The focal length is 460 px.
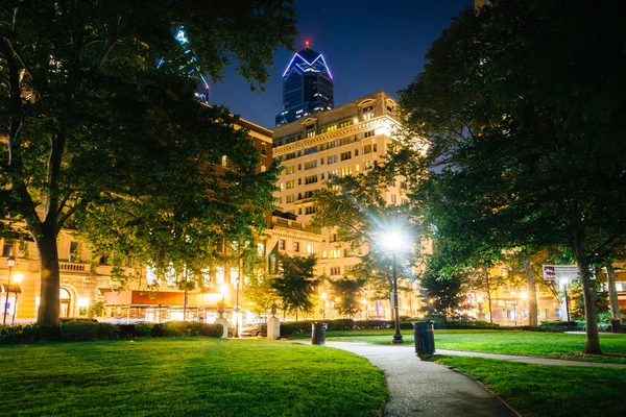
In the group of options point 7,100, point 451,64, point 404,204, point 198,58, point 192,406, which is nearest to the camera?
point 192,406

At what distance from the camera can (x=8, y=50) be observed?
17.8 m

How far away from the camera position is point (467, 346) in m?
18.9

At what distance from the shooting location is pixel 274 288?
4394 centimetres

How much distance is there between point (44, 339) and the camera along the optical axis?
1891 cm

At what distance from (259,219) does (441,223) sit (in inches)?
305

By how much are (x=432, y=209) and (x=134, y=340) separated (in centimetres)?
1504

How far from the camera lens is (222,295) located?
37812 millimetres

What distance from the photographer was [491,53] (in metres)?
16.2

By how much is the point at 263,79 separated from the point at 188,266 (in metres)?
10.1

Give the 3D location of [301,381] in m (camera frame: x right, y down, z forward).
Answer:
(-0.24, 3.46, 9.15)

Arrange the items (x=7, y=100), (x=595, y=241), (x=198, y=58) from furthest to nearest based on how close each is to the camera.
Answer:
(x=198, y=58) → (x=595, y=241) → (x=7, y=100)

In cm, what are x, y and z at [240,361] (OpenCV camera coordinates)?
(-200, 422, 1262)

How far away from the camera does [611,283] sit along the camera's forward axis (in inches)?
1646

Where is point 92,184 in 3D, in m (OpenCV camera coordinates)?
(-7.74, -0.86, 16.03)

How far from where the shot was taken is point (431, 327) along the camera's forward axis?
15516mm

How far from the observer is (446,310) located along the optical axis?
162 feet

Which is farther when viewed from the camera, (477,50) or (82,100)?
(477,50)

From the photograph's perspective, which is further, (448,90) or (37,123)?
(448,90)

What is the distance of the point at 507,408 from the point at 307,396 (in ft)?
10.7

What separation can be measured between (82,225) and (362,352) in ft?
47.2

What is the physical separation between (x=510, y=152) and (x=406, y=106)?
2019cm

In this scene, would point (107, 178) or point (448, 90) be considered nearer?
point (107, 178)
